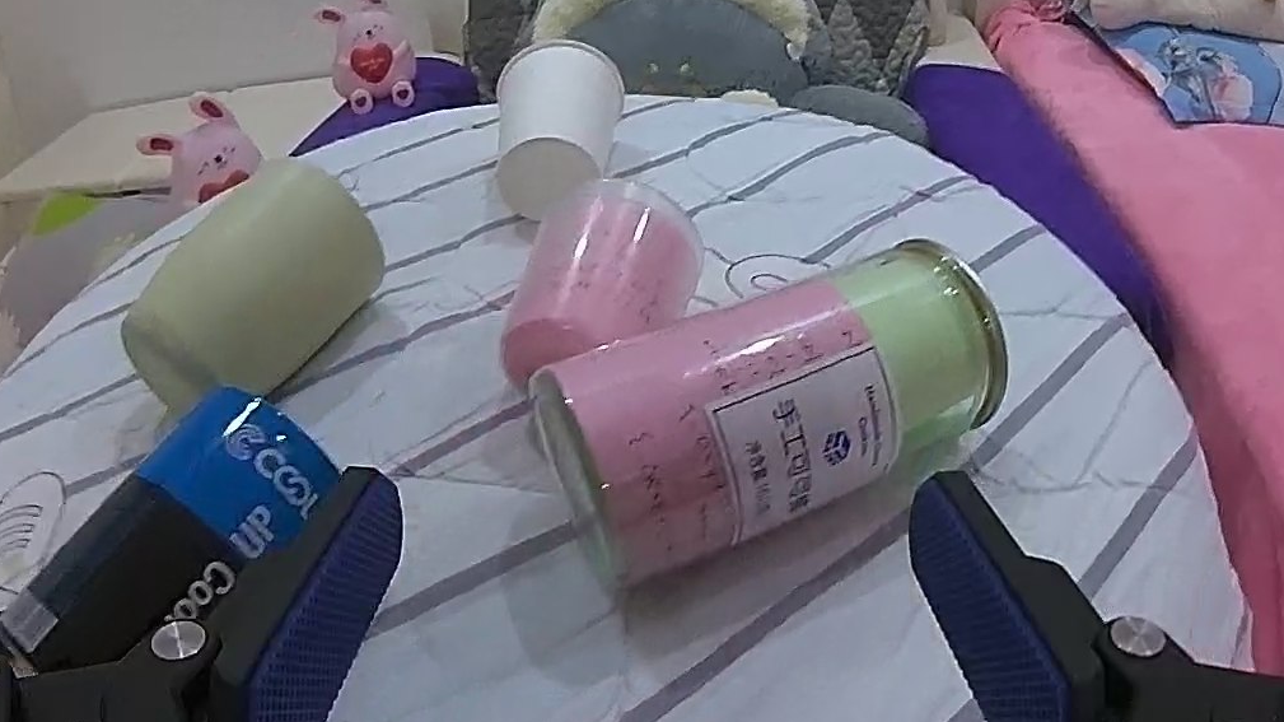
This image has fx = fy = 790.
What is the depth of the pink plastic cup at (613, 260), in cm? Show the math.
Actual size: about 6.9 cm
Edge pixels: (511, 304), (693, 226)
Size in pixels = sqrt((693 - 511)^2 + (304 - 226)^2) = 198 px
Distance from the camera = focal length * actual size / size in pixels = 790 * 6.9 / 198 = 27.5 cm
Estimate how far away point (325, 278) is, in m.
0.293
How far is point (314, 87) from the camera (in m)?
1.358
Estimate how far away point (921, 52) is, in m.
0.989
